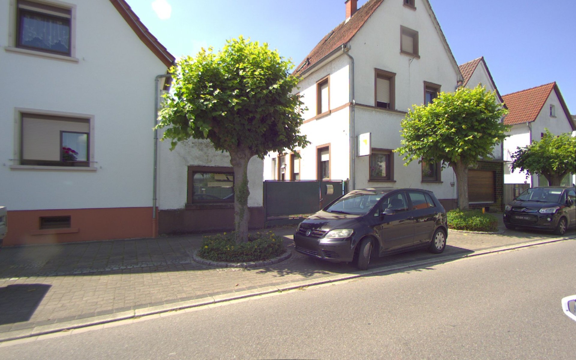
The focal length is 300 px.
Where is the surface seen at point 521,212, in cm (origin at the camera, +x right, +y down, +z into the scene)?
(811, 101, 1033)

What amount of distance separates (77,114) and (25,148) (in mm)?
1605

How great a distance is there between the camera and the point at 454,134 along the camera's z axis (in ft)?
33.8

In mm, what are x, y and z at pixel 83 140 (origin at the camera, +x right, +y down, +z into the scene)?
(-5830, -1121, 8324)

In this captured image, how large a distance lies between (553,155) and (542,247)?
9006 mm

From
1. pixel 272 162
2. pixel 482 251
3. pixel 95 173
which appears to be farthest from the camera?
pixel 272 162

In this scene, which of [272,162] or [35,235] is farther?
[272,162]

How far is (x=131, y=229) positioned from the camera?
869cm

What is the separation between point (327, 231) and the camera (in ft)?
18.7

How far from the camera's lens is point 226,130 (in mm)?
6813

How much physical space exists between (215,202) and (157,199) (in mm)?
1760

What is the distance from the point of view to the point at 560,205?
33.9 ft

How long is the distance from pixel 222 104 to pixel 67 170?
4958 mm

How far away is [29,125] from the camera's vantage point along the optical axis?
7.73 meters

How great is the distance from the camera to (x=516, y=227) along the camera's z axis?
11.2 m

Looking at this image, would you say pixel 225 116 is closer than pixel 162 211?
Yes

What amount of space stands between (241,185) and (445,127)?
7.73 metres

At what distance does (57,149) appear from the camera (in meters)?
8.01

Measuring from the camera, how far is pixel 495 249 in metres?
7.62

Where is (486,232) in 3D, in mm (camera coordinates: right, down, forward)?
(6620, 1627, 9953)

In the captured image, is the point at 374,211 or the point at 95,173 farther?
the point at 95,173

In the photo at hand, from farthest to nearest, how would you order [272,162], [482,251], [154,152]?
[272,162] > [154,152] > [482,251]

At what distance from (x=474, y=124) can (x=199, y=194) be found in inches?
387
